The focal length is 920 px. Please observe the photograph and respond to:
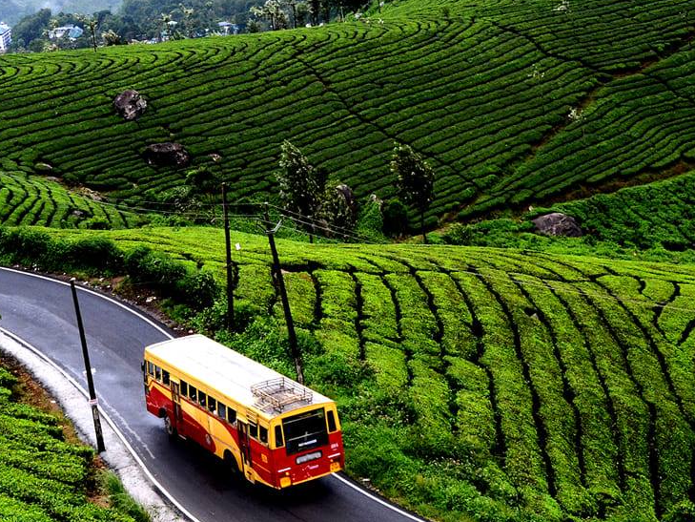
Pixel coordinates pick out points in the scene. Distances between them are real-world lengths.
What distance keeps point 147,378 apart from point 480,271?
18.4 m

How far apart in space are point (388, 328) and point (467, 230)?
29.5 m

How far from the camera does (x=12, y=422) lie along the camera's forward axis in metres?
28.6

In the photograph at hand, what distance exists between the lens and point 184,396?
28.6m

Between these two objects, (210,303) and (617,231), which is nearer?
(210,303)

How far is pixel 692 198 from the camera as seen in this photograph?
7350cm

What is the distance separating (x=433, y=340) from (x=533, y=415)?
541 centimetres

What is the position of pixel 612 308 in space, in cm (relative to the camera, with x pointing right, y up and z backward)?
(1137, -203, -4077)

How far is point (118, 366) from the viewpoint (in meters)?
35.4

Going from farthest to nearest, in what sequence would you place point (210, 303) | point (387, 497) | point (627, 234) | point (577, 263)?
point (627, 234) > point (577, 263) > point (210, 303) > point (387, 497)

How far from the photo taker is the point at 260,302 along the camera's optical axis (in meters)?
37.2

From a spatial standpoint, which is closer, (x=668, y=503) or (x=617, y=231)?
(x=668, y=503)

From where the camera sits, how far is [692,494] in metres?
30.8

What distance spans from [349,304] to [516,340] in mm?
6763

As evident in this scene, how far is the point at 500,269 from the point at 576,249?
798 inches

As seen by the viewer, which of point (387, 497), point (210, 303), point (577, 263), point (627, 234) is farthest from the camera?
point (627, 234)

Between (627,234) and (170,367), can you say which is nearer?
(170,367)

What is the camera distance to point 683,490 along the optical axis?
101 feet

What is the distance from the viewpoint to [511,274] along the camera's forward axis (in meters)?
44.0

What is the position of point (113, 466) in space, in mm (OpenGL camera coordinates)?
(-7436, -6516, -28935)

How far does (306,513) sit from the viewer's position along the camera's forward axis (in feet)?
88.2

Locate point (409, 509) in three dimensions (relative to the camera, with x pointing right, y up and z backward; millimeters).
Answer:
(1786, -7276, -27465)

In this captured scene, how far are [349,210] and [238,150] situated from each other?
1632 cm
